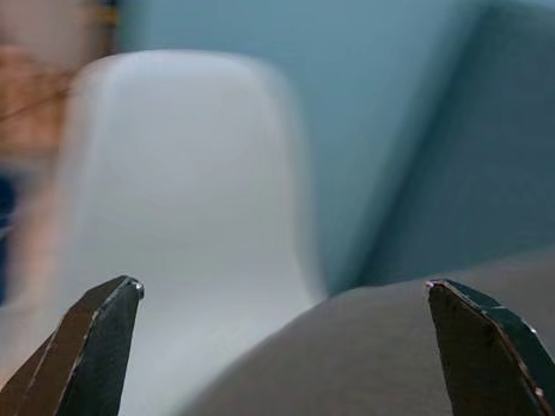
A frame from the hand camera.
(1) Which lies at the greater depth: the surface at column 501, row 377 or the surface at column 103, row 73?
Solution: the surface at column 103, row 73
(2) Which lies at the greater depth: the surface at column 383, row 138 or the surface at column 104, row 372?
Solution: the surface at column 383, row 138
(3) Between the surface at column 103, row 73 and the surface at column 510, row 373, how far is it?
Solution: 467 mm
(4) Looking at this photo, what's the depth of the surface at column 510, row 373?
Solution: 79 mm
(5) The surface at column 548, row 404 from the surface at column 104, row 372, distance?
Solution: 71 mm
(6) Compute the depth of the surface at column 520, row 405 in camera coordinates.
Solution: 75 mm
